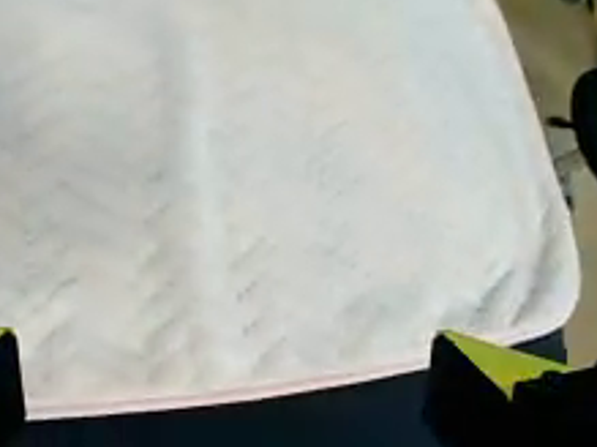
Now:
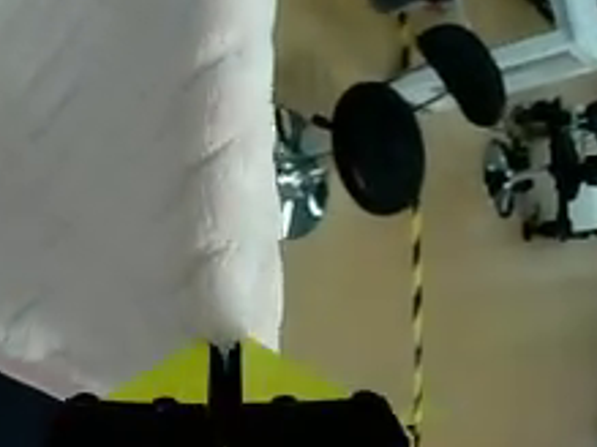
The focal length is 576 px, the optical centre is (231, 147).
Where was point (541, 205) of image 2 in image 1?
out of view
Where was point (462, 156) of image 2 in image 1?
out of view
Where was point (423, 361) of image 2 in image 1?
out of view
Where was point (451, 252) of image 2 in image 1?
out of view
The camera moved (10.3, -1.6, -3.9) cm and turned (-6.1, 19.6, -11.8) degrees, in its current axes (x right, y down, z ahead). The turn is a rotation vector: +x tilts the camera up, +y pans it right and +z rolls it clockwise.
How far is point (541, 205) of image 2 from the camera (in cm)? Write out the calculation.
Match in image 1: out of view, so can't triangulate
Depth by eye ≈ 249.5 cm
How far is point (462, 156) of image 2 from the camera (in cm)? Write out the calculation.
Match in image 1: out of view, so can't triangulate
Depth by eye ≈ 214.1 cm
